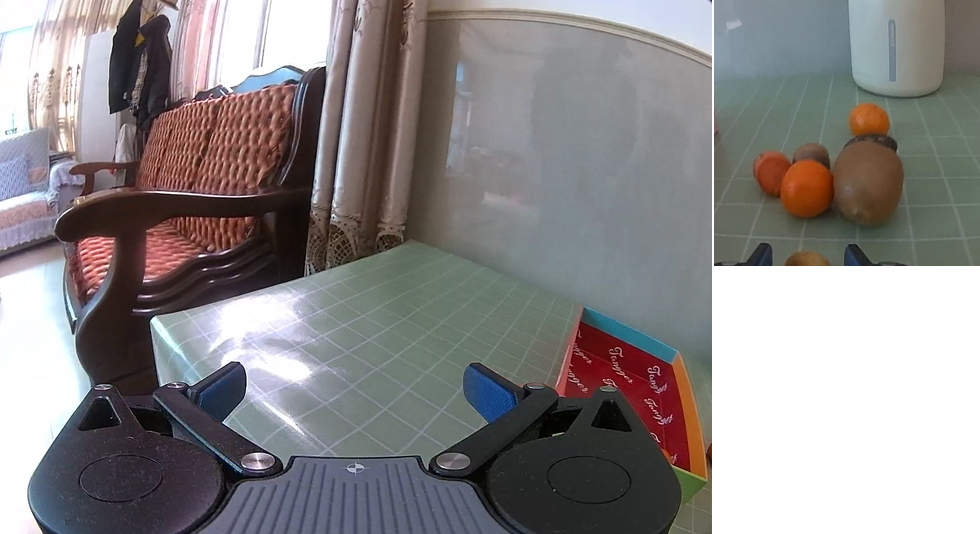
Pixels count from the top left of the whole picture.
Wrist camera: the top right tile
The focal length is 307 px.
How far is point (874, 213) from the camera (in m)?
0.177
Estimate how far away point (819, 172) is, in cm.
19.9
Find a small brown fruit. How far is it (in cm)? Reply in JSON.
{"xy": [811, 154], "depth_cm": 22.8}
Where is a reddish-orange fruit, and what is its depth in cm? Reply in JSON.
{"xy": [770, 171], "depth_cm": 22.4}
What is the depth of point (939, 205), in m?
0.207
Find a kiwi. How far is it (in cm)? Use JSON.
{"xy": [867, 182], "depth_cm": 17.7}
